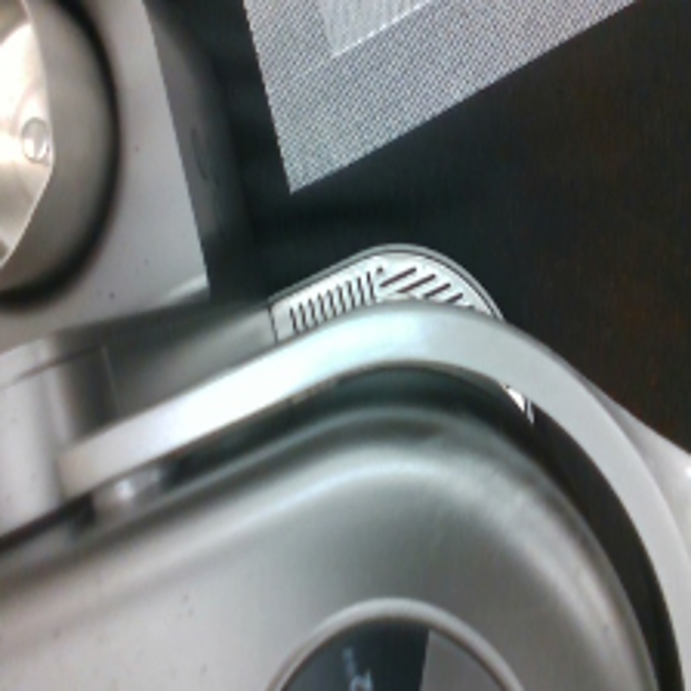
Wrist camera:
point (223,266) z-depth (centimetres)	34.7
shallower of point (72,239) and point (485,41)	point (72,239)
range delta point (603,47) minus point (294,399) (centimetres)	27.5
true distance point (223,266) to point (603,47) (centimetres)	23.3
lens-to-point (356,513) distance (centimetres)	14.2
